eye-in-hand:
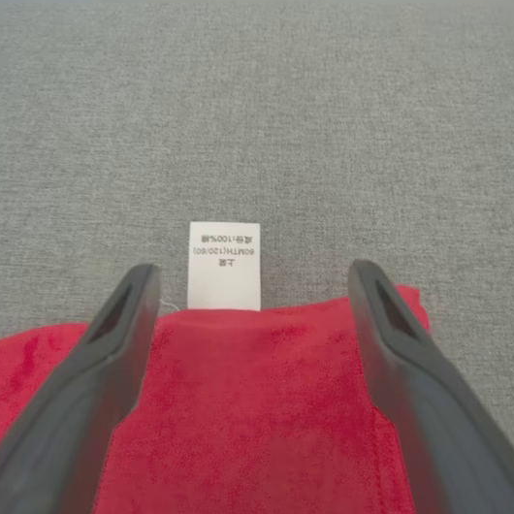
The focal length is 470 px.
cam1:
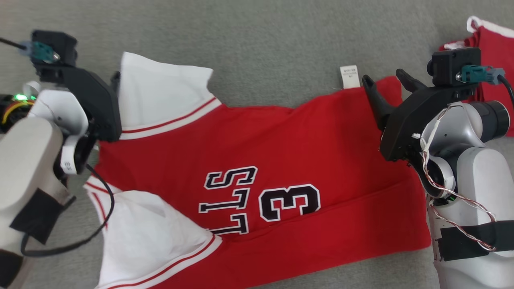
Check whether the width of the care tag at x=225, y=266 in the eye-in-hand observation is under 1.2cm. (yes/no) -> no
